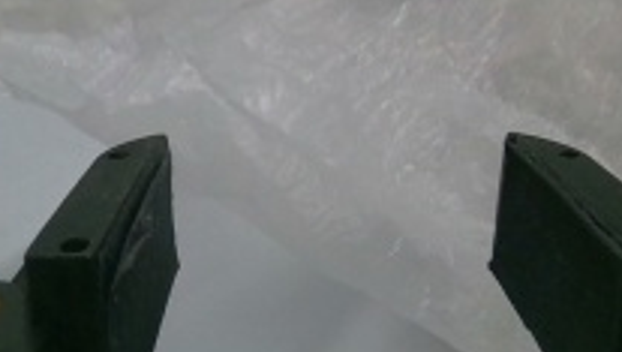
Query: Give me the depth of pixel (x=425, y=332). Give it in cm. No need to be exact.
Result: 20
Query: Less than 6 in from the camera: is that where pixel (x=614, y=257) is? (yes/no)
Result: Yes.
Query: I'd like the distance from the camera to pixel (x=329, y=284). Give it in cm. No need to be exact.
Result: 21
